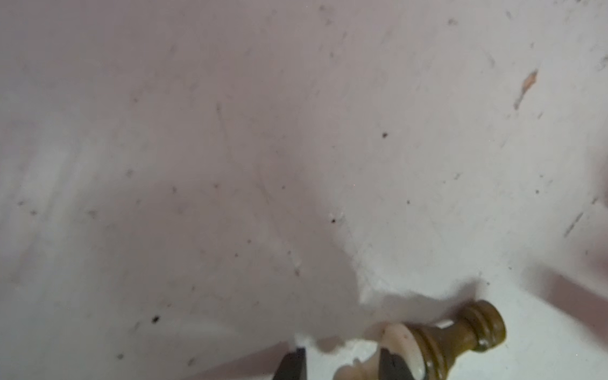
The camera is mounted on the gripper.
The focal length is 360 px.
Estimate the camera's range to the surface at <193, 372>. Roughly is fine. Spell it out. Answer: Ninety-five millimetres
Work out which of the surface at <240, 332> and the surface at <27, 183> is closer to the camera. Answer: The surface at <27, 183>
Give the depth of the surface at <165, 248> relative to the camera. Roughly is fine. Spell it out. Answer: Eighty-two millimetres
